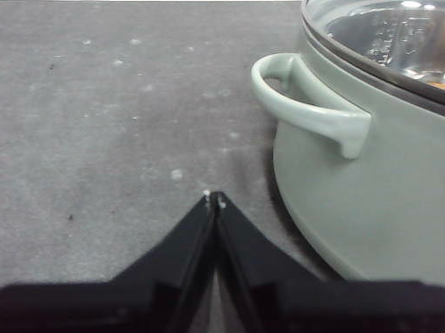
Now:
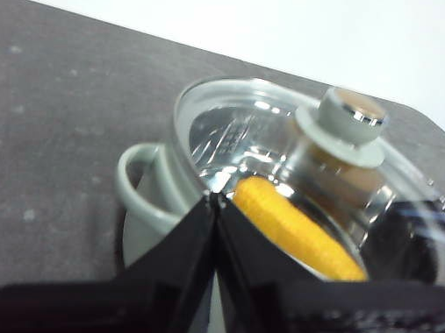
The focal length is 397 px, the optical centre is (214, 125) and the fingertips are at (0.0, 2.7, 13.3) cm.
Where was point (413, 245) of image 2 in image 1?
out of view
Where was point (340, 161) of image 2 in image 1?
out of view
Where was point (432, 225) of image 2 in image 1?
out of view
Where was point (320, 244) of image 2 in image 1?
out of view
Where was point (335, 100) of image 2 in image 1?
out of view
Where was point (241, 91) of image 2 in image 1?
out of view
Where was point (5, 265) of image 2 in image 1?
[163, 220]
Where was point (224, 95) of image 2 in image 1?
[359, 0]
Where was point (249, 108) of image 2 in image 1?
[395, 10]
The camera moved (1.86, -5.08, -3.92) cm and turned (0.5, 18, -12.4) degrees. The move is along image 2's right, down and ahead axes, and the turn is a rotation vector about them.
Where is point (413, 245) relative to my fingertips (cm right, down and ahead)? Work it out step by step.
In image 1: out of view, so can't triangulate
Depth ≈ 32.8 cm
Right of the camera = (x − centre x) × depth / focal length = (413 − 214) × 32.8 / 397 = 16.4 cm
Down from the camera = (y − centre y) × depth / focal length = (245 − 125) × 32.8 / 397 = 9.9 cm
Offset = (right, down, depth) − fingertips = (16.4, 9.9, 32.8) − (0.0, 2.7, 13.3) = (16.4, 7.2, 19.5) cm
Between the fingers? no
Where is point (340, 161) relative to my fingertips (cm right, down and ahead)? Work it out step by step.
In image 1: out of view, so can't triangulate
Depth ≈ 26.8 cm
Right of the camera = (x − centre x) × depth / focal length = (340 − 214) × 26.8 / 397 = 8.5 cm
Down from the camera = (y − centre y) × depth / focal length = (161 − 125) × 26.8 / 397 = 2.4 cm
Offset = (right, down, depth) − fingertips = (8.5, 2.4, 26.8) − (0.0, 2.7, 13.3) = (8.5, -0.3, 13.5) cm
Between the fingers? no
